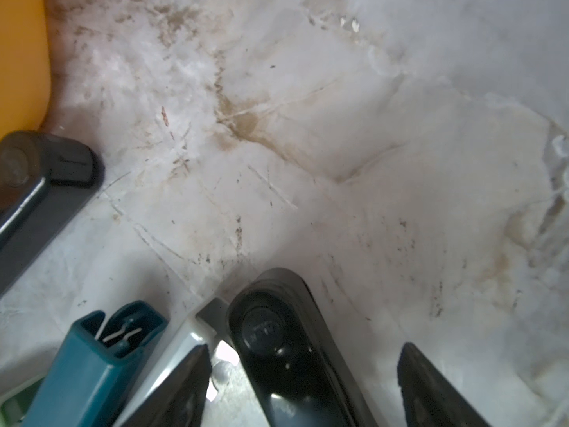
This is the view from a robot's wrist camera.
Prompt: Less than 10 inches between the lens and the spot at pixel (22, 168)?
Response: Yes.

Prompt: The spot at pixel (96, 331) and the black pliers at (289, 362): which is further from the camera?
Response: The spot at pixel (96, 331).

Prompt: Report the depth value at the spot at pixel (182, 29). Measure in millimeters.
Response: 133 millimeters.

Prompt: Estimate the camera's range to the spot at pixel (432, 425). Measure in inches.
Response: 2.8 inches.

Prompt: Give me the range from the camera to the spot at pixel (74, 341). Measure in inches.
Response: 4.5 inches.

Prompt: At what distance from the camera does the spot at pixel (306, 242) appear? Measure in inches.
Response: 4.8 inches.

